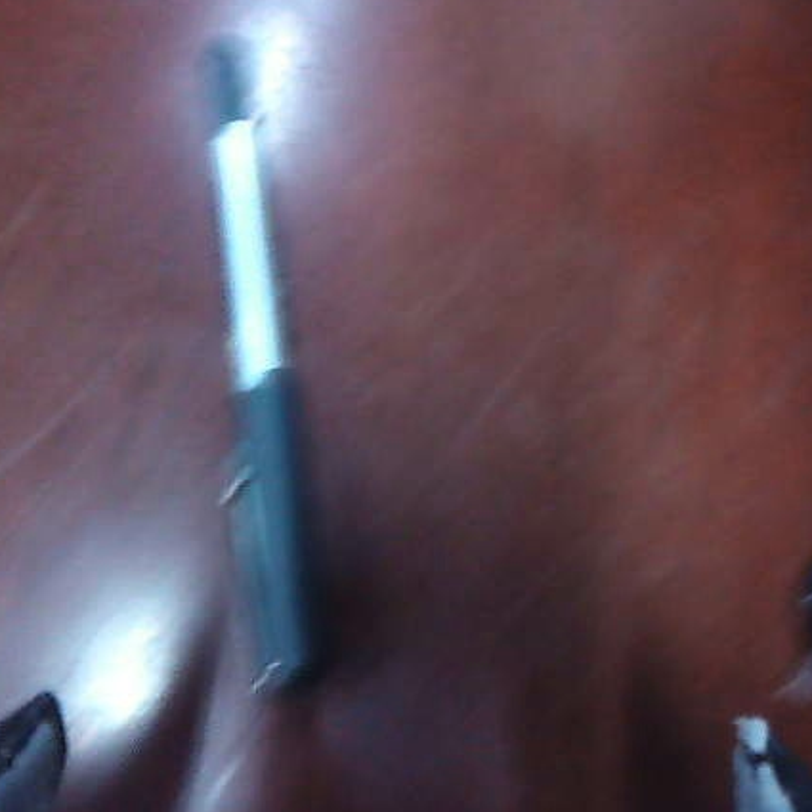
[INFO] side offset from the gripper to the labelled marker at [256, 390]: 1.4in to the left
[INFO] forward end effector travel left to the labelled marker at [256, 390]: 3.4in
